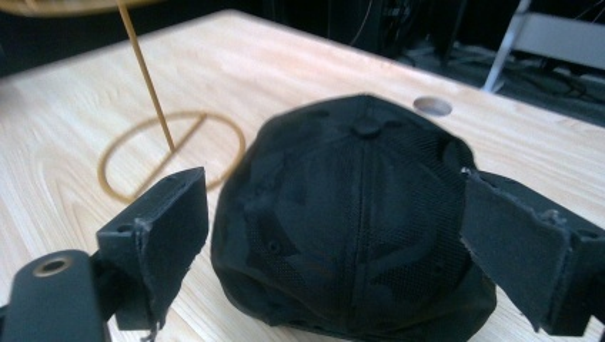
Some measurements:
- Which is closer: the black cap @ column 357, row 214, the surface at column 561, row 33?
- the black cap @ column 357, row 214
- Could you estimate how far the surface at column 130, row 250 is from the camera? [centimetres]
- 6.3 centimetres
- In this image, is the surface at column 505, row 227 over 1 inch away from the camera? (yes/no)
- yes
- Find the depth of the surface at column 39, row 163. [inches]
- 13.7 inches
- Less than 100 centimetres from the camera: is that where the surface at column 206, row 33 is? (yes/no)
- yes
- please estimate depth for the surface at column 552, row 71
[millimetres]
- 1704 millimetres
